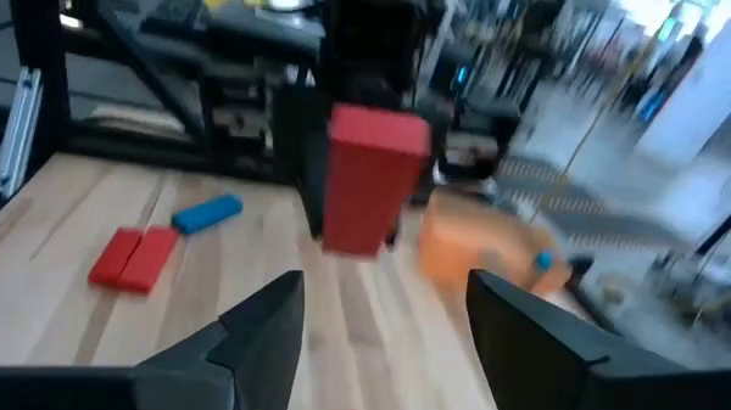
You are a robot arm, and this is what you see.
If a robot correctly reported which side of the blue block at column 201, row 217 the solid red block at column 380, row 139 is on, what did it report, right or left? right
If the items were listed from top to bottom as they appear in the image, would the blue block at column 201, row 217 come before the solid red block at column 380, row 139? no
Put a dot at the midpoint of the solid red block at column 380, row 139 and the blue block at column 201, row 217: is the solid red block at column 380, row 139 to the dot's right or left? right
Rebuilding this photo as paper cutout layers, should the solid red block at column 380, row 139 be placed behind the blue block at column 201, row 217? no
